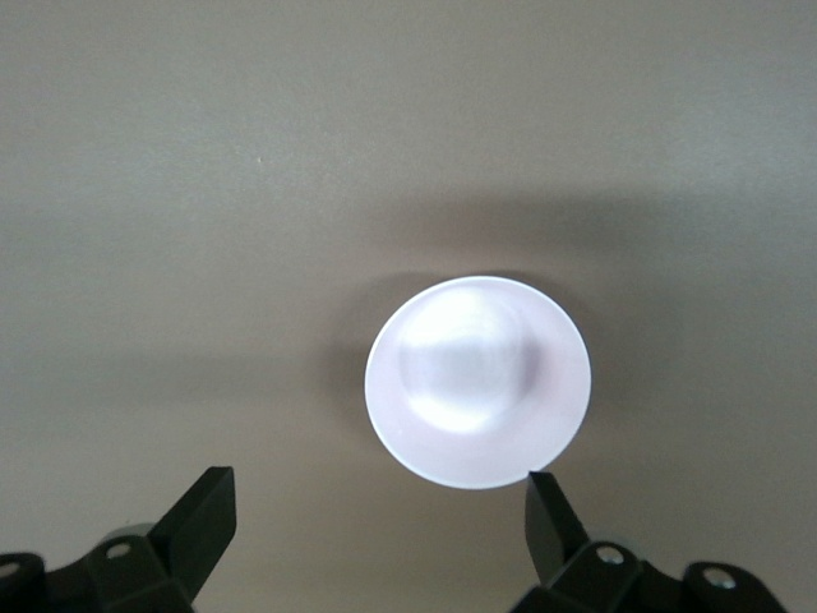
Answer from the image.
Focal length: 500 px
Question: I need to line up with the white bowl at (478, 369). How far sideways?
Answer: Right: 5.0 centimeters.

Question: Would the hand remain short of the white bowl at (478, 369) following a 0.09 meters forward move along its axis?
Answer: Yes.

